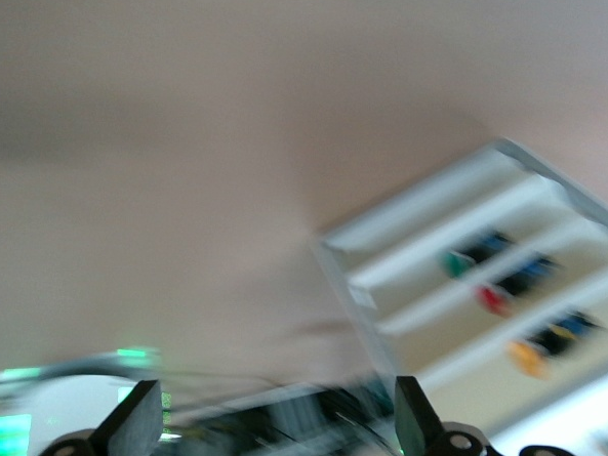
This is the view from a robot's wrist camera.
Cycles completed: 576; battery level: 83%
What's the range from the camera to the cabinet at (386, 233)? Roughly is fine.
About 501 millimeters
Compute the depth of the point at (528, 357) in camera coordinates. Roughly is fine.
About 374 millimeters
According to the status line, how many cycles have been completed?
576 cycles have been completed.
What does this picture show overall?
A blurry, tilted view shows a white shelf unit holding a few small dark objects with colored ends, a plain pale surface, and dark gripper parts along the bottom edge.
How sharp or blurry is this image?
Blurry, as if from motion
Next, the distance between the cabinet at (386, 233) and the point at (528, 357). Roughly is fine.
About 206 millimeters
